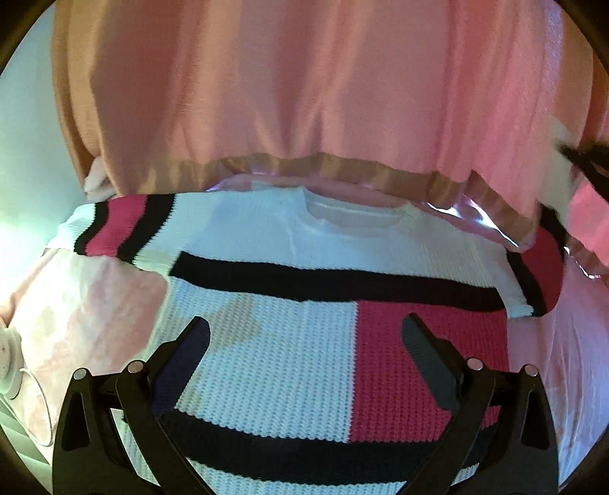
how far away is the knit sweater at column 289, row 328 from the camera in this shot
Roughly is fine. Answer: Looks like 0.26 meters.
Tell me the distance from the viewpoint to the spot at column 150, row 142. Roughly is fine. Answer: Roughly 0.29 meters from the viewpoint.
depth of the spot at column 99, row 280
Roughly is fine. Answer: The spot at column 99, row 280 sits about 0.27 meters away.
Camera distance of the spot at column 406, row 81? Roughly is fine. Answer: Maybe 0.25 meters.
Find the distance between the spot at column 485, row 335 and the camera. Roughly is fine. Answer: 0.23 meters.
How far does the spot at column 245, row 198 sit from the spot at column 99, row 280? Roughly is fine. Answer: They're about 0.29 meters apart.
